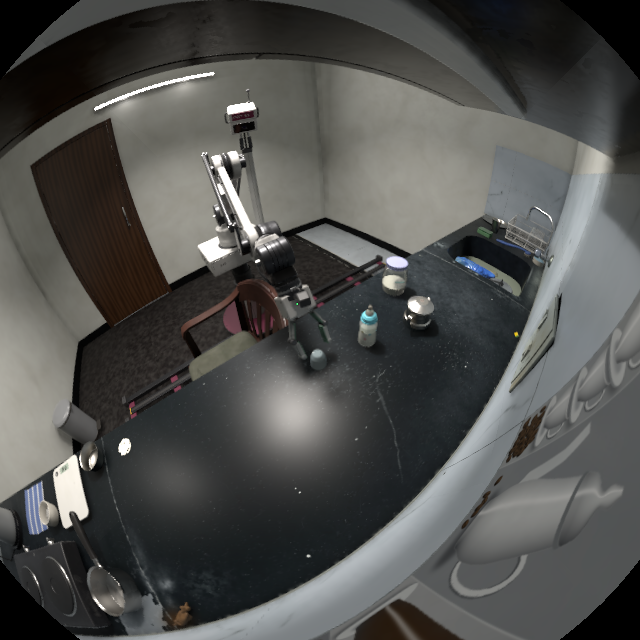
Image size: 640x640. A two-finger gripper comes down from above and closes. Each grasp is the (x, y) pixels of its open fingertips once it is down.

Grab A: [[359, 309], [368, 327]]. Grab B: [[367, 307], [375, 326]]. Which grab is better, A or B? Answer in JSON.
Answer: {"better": "B", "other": "slips"}

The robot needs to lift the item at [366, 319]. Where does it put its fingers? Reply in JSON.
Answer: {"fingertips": [[366, 307], [375, 325]]}

